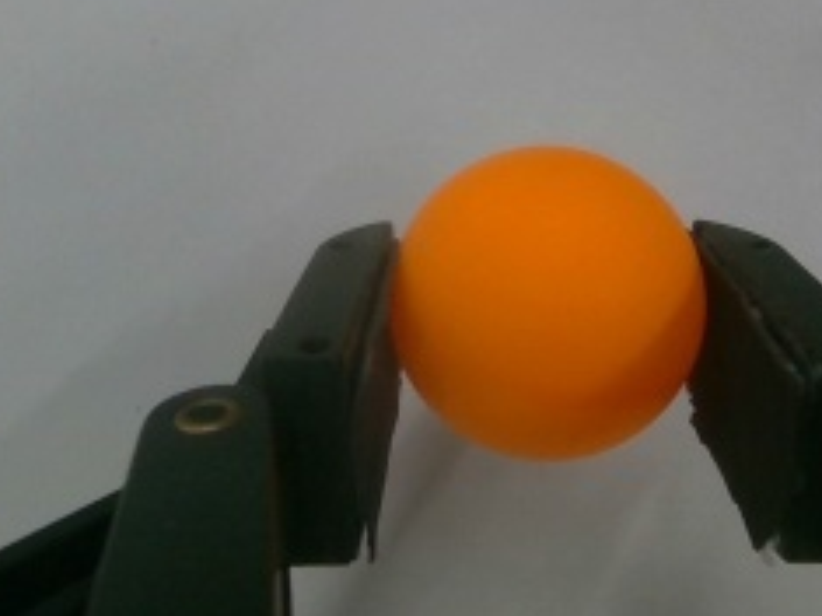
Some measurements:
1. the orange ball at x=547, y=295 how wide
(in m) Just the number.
0.034
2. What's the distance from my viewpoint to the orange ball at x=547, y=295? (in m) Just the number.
0.070
